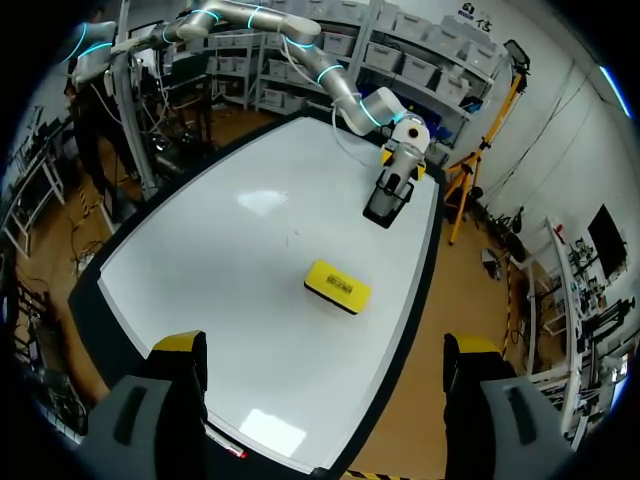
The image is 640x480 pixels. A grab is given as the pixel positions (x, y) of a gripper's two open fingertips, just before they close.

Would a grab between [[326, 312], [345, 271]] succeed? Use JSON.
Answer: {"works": true}

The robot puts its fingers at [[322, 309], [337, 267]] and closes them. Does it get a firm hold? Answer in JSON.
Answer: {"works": true}

